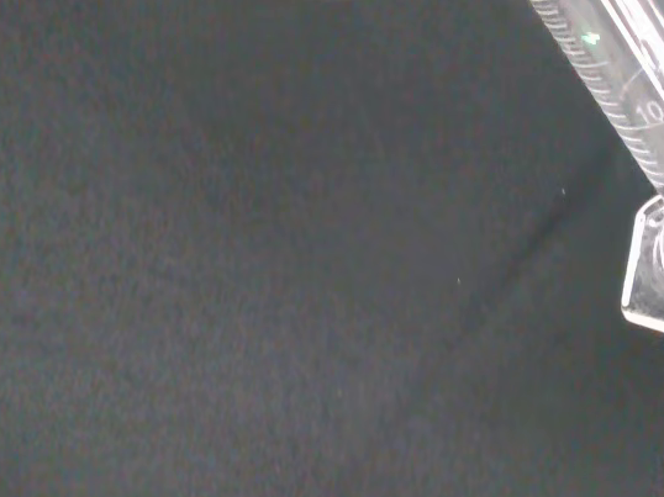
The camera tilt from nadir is 22 deg.
